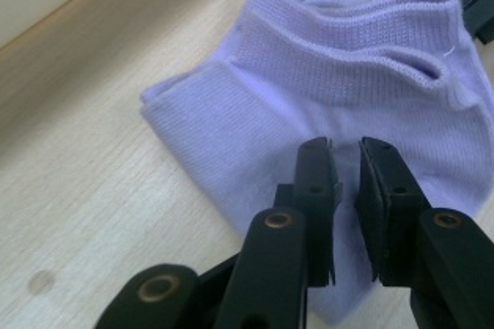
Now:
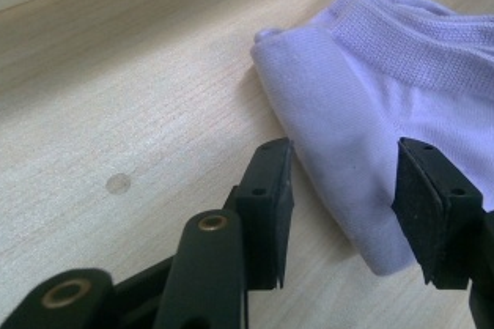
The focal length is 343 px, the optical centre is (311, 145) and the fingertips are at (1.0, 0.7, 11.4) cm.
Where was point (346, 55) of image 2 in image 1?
[258, 84]
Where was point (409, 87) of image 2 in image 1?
[332, 108]
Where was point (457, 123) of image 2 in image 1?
[404, 132]
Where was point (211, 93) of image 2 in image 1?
[127, 156]
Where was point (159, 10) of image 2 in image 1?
[52, 82]
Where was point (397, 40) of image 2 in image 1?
[301, 59]
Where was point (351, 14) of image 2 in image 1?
[250, 35]
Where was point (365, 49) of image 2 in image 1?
[275, 73]
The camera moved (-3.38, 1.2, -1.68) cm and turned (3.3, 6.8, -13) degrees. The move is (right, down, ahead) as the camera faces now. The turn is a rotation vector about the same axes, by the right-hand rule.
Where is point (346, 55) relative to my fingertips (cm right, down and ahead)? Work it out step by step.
Match in image 1: (258, 84)
Lens distortion: small
With the camera's turn undone = (258, 84) rotated by (-3.3, -6.8, 13) degrees = (230, 88)
Parallax in x = 230 - 346 = -116 px
Pixels from centre = 230 - 311 = -81 px
Depth = (focal length × move right - pixels from centre × move ahead) / parallax = (343 × (-3.38) - (-81) × (-1.68)) / (-116) = (-1159.34 - 136.08) / (-116) = -1295.42 / (-116) = 11.2 cm
Right of the camera = (x - centre x) × depth / focal length = (346 - 311) × 11.2 / 343 = 1.1 cm
Down from the camera = (y - centre y) × depth / focal length = (55 - 145) × 11.2 / 343 = -2.9 cm
From the fingertips = (right, down, depth) - fingertips = (1.1, -2.9, 11.2) - (1.0, 0.7, 11.4) = (0.1, -3.6, -0.2) cm
Would closing now pinch that exact spot? no
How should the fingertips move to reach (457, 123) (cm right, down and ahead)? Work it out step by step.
Match in image 1: (404, 132)
Lens distortion: small
With the camera's turn undone = (404, 132) rotated by (-3.3, -6.8, 13) degrees = (360, 168)
Parallax in x = 360 - 457 = -97 px
Pixels from centre = 360 - 311 = 49 px
Depth = (focal length × move right - pixels from centre × move ahead) / parallax = (343 × (-3.38) - 49 × (-1.68)) / (-97) = (-1159.34 - (-82.32)) / (-97) = -1077.02 / (-97) = 11.1 cm
Right of the camera = (x - centre x) × depth / focal length = (457 - 311) × 11.1 / 343 = 4.7 cm
Down from the camera = (y - centre y) × depth / focal length = (123 - 145) × 11.1 / 343 = -0.7 cm
From the fingertips = (right, down, depth) - fingertips = (4.7, -0.7, 11.1) - (1.0, 0.7, 11.4) = (3.7, -1.4, -0.3) cm
Would closing now pinch that exact spot? maybe
